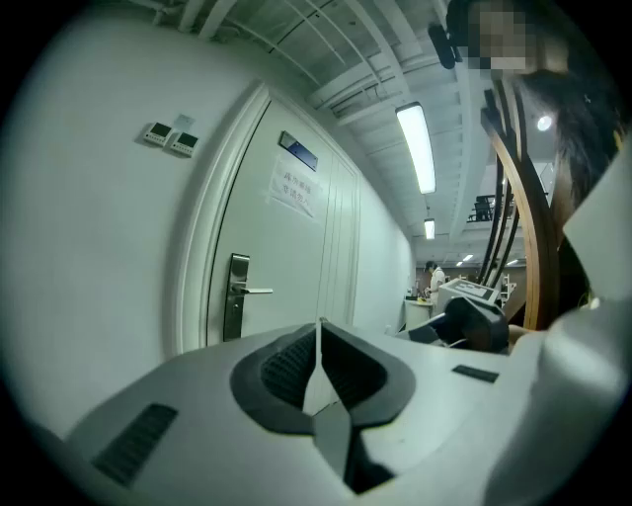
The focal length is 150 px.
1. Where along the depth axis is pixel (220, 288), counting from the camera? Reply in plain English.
458 mm or so.
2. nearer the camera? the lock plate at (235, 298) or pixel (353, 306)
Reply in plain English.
I'd say the lock plate at (235, 298).
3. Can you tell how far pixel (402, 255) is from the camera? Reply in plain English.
I'd say 2567 mm.
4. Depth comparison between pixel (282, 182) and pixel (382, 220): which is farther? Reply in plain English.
The farther one is pixel (382, 220).
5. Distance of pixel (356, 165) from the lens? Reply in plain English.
Around 1272 mm.
